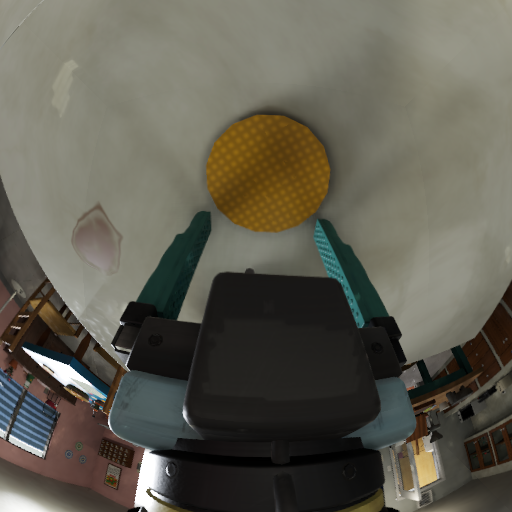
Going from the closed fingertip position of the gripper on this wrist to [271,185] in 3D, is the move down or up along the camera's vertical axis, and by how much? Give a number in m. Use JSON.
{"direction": "up", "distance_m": 0.026}

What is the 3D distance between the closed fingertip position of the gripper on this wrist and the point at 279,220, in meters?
0.013

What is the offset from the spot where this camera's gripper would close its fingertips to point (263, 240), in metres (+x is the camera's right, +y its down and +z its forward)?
(0.000, 0.011, 0.016)

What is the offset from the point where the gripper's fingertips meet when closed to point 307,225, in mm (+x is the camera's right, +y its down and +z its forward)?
(36, 0, 7)

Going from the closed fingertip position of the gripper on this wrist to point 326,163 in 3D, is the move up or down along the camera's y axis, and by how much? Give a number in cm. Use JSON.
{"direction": "up", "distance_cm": 4.1}

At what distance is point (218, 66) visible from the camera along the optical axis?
10.8cm

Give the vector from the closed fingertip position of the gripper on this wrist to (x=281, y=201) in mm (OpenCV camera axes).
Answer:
(13, -16, -8)

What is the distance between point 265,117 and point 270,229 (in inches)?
3.32

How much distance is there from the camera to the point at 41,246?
0.192 m

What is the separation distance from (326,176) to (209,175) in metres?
0.084

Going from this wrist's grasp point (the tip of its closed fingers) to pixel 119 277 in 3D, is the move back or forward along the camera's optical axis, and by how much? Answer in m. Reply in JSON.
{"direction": "forward", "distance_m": 0.046}

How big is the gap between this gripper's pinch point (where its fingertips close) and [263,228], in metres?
0.005

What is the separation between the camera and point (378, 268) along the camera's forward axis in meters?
0.197

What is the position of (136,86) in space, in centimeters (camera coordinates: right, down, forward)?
(-8.8, -12.4, 11.1)

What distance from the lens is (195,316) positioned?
24.1 centimetres

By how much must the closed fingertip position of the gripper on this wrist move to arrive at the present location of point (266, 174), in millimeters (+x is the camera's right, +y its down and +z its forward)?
(1, -33, -19)

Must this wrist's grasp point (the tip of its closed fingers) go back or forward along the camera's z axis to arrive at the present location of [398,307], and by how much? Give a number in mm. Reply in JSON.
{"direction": "forward", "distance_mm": 63}

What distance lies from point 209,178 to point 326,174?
8.4 centimetres

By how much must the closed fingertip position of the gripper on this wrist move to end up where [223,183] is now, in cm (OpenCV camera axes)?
(-2.9, -2.8, -1.5)

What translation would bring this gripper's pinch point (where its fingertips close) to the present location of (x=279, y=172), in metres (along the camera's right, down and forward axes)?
(0.011, -0.034, -0.021)
